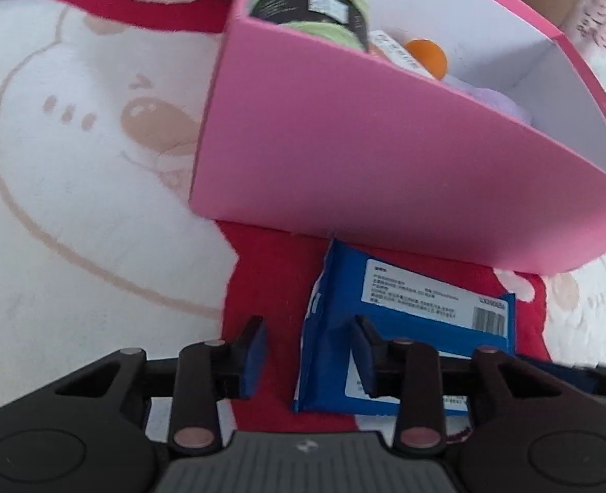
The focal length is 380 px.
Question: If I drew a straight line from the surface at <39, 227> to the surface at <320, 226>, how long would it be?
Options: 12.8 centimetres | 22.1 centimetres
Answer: 12.8 centimetres

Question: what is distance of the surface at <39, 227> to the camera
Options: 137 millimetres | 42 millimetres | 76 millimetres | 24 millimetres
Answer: 137 millimetres

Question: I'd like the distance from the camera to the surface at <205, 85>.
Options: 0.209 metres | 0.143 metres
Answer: 0.209 metres

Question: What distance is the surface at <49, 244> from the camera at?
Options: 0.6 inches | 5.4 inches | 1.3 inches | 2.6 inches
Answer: 5.4 inches

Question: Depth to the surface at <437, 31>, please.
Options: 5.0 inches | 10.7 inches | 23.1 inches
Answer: 10.7 inches

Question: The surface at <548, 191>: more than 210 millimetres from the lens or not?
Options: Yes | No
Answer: No

